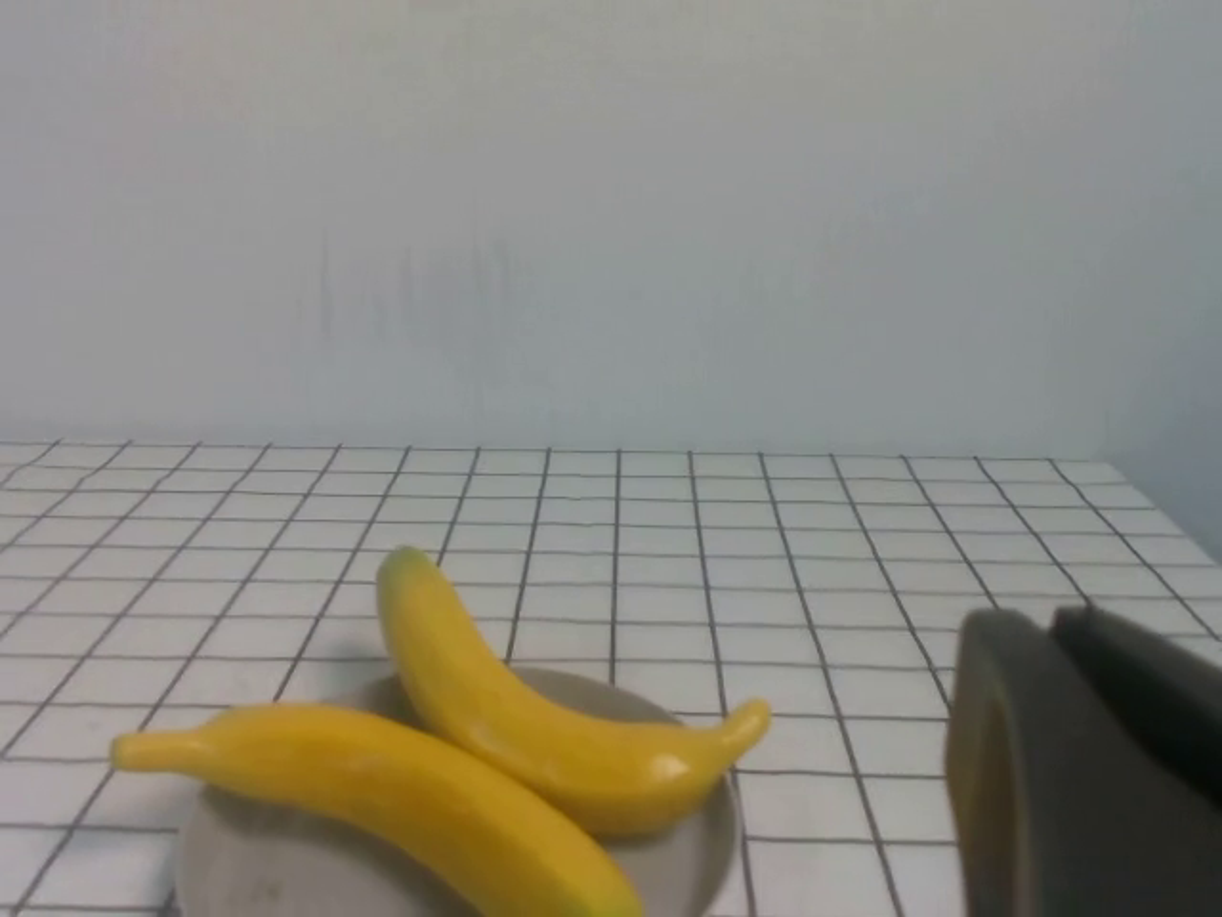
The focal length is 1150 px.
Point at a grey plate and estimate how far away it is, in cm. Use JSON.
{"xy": [249, 849], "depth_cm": 40.8}
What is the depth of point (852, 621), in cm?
57.5
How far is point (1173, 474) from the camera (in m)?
0.793
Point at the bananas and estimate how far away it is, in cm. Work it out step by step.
Location: (554, 725)
Edges: (385, 640), (717, 783)
Size in the image = √((717 − 385)² + (783 − 640)²) = 361 px
Actual size ≈ 14.2 cm
Depth = focal length × actual size ÷ size in the image = 1150 × 14.2 ÷ 361 = 45.2 cm
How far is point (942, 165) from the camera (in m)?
0.699
